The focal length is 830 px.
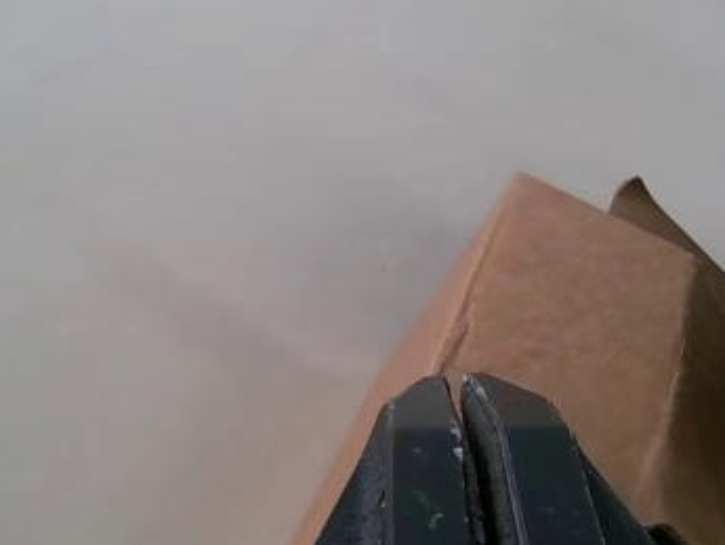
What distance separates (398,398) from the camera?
0.281 feet

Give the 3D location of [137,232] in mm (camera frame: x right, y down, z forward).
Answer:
(-51, -9, 192)

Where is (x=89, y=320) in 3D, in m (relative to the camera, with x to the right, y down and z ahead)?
(-0.055, 0.010, 0.169)

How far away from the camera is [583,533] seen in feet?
0.206

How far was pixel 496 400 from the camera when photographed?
0.081m

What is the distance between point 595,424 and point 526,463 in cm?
3.9

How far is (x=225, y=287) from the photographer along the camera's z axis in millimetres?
191

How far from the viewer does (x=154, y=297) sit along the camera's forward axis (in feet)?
0.590

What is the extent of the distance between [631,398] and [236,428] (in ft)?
0.275

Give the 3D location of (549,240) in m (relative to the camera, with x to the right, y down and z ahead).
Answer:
(0.031, -0.005, 0.136)

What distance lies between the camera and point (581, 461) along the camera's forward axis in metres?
0.070

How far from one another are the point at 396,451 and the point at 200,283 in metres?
0.123

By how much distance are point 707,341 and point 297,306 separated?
0.322 ft

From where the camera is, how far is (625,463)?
0.100m

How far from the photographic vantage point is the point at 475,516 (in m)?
0.067

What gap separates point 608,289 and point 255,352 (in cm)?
8.2

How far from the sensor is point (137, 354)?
0.168 m
